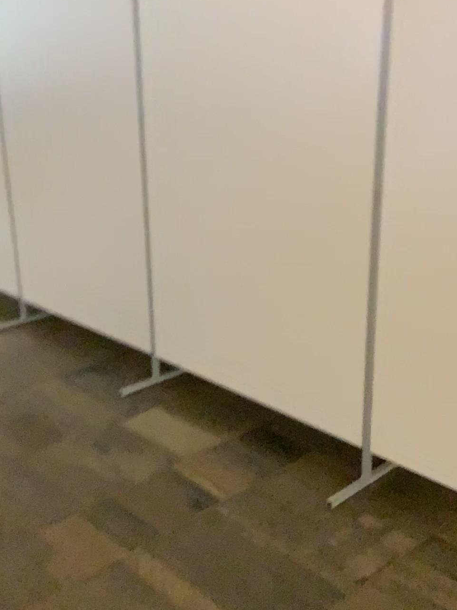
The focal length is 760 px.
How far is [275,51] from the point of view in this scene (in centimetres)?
258

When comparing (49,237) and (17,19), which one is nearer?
(17,19)

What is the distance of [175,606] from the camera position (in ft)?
7.17

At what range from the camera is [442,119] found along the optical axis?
218 cm

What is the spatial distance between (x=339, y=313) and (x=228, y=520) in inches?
31.3

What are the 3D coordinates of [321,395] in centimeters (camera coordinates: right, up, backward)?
(34, -33, -281)

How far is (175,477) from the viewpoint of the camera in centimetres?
283

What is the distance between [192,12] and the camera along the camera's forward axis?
284 centimetres

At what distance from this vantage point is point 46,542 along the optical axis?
2.47 metres

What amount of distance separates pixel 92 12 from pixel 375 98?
153 cm

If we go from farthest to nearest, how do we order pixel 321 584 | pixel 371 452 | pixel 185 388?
1. pixel 185 388
2. pixel 371 452
3. pixel 321 584

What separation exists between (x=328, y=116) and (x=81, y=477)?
1.56 m

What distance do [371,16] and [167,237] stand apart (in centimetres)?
134

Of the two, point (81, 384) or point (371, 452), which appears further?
point (81, 384)

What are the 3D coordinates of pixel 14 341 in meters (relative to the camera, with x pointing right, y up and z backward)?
(-1.16, -0.20, -4.15)

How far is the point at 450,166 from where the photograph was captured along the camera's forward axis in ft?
7.22

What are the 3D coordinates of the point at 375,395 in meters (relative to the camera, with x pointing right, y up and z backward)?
(0.50, -0.31, -2.61)

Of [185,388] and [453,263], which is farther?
[185,388]

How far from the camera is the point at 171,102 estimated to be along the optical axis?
10.0ft

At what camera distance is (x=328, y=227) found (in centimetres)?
259

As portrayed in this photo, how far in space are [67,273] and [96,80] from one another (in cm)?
104

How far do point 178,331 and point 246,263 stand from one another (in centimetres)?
59

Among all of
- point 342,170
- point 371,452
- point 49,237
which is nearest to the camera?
point 342,170
